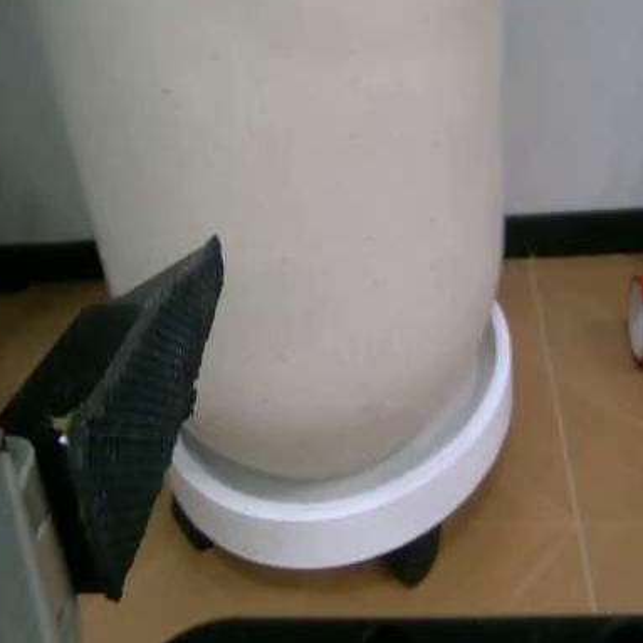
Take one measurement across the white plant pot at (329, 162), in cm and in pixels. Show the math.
True size ~ 33.6 cm
Edges: (78, 162), (499, 162)
Size in the image = 499 - 78 = 421 px
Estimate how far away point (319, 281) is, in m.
0.396
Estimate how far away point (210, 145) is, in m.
0.362
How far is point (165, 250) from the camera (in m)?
0.398
